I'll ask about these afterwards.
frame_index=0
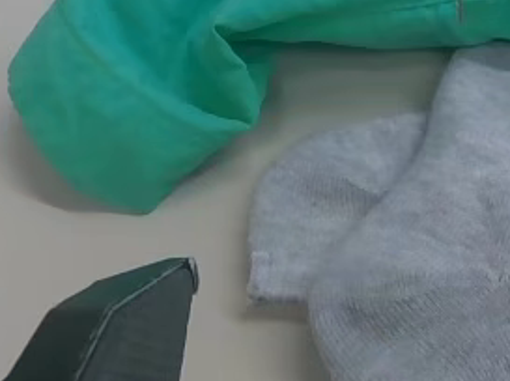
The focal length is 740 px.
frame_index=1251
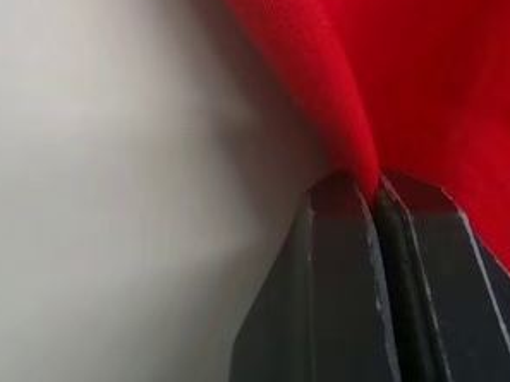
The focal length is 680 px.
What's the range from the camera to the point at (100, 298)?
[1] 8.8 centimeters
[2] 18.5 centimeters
1
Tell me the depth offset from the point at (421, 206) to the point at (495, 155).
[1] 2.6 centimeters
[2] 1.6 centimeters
1
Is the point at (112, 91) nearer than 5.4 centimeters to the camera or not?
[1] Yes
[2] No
2
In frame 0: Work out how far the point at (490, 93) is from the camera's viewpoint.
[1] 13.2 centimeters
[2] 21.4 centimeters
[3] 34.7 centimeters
2
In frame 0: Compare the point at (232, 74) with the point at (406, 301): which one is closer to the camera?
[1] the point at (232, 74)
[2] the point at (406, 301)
2
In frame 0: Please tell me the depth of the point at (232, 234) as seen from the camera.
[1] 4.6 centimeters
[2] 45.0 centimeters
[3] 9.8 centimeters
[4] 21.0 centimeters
4
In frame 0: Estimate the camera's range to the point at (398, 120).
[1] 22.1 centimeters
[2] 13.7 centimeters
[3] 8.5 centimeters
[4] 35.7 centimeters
1
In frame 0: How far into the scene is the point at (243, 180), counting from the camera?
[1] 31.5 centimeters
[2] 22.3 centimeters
2
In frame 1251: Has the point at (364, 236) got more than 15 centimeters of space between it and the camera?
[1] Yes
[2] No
2
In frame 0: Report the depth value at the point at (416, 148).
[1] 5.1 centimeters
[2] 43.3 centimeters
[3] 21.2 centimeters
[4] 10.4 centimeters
3
